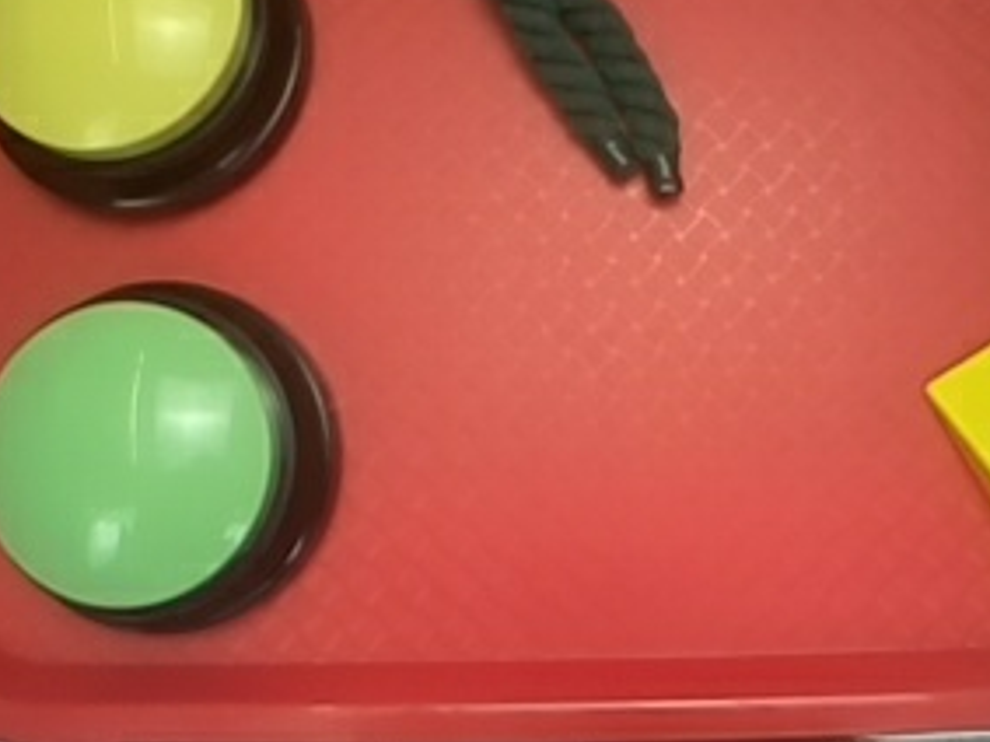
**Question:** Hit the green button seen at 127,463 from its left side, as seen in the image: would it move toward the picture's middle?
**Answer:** Yes

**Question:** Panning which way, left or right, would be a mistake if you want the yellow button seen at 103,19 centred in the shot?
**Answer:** Right

